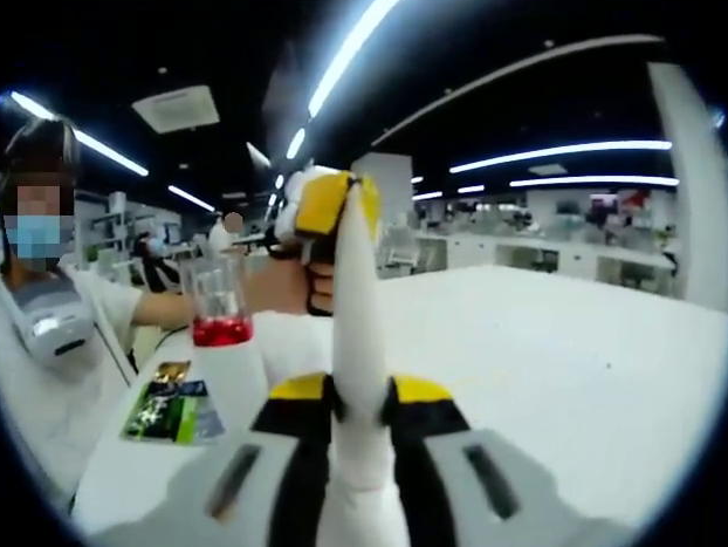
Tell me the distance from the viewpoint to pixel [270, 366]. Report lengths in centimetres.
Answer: Maybe 30.1 centimetres.
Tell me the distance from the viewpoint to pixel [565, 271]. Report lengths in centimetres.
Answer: Maybe 157.2 centimetres.
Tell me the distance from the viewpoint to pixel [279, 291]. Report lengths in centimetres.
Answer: Maybe 26.4 centimetres.
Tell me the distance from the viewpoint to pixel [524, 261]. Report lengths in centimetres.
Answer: Maybe 250.8 centimetres.
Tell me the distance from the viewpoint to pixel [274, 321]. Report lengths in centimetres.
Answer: Maybe 46.7 centimetres.
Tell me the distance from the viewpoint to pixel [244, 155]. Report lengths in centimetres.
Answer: Maybe 390.3 centimetres.
